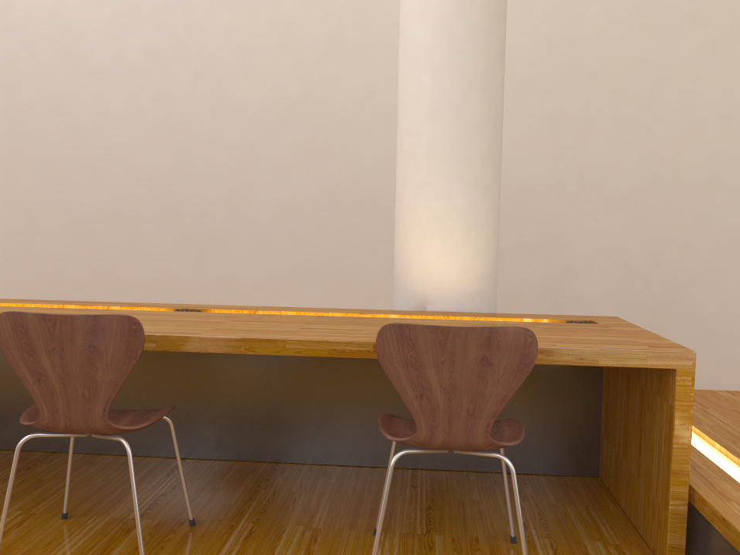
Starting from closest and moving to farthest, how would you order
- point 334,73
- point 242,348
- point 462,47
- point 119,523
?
1. point 242,348
2. point 119,523
3. point 462,47
4. point 334,73

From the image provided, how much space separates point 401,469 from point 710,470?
1.09m

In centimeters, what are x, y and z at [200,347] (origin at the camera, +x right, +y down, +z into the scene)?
(-48, 20, 194)

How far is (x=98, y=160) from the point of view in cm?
452

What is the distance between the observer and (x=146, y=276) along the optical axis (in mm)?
4545

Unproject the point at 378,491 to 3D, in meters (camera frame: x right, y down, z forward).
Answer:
(0.03, 0.75, 2.42)

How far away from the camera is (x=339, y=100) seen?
4.37 meters

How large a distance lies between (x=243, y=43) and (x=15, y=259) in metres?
2.08

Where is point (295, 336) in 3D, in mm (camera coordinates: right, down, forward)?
(-209, 166, 1954)

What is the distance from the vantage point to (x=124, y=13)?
4443mm

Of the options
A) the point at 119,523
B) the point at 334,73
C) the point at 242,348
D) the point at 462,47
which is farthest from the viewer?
the point at 334,73

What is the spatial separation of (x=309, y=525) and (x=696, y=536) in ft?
3.64

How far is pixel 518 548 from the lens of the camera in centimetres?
200

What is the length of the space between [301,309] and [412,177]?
67 centimetres

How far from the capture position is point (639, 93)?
4228 millimetres

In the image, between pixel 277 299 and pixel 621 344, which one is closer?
pixel 621 344

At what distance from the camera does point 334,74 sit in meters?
4.36

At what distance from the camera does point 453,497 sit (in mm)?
2377

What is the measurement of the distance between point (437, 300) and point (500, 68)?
36.8 inches

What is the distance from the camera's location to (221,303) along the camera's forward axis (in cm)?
452

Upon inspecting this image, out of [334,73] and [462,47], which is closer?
[462,47]

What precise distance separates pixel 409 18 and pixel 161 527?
6.61 feet

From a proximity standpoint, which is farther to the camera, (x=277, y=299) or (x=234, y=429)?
(x=277, y=299)
